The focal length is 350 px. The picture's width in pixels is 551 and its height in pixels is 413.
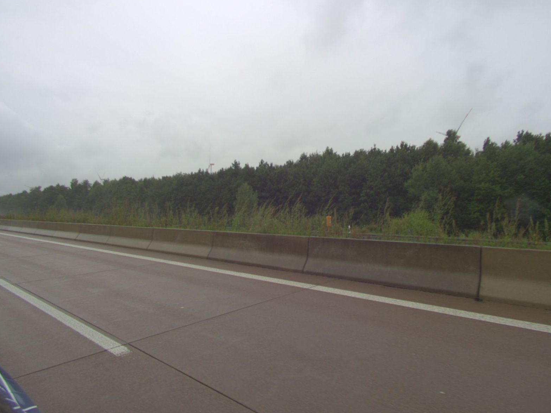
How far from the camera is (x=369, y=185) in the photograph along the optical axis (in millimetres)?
57576

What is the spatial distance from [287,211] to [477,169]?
47329 mm

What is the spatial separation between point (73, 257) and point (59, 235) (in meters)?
9.22

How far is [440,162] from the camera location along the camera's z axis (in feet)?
167

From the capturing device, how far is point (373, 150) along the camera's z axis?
217 feet

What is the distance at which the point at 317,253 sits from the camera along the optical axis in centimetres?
780

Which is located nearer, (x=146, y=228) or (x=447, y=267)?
(x=447, y=267)

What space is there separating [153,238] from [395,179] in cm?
5195

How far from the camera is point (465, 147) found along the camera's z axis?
65.5 metres

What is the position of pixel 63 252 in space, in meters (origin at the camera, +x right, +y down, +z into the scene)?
(-7.76, 1.63, 12.94)

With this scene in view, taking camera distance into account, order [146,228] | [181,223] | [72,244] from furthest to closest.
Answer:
[72,244]
[146,228]
[181,223]

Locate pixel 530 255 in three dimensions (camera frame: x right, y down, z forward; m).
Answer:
(3.83, 0.71, 5.22)

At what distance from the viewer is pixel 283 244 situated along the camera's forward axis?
27.9ft

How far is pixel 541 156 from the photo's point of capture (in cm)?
4562

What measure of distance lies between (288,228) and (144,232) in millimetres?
6598

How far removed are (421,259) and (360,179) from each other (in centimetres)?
5486

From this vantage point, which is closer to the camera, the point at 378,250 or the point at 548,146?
the point at 378,250

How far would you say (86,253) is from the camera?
1225 cm

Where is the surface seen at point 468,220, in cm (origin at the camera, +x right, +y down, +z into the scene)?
(2545, 185, 4595)

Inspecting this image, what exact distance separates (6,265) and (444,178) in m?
55.4

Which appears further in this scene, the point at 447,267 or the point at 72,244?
the point at 72,244

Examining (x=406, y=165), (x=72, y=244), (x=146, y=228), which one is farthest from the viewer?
(x=406, y=165)

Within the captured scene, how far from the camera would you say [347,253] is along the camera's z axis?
7.29m
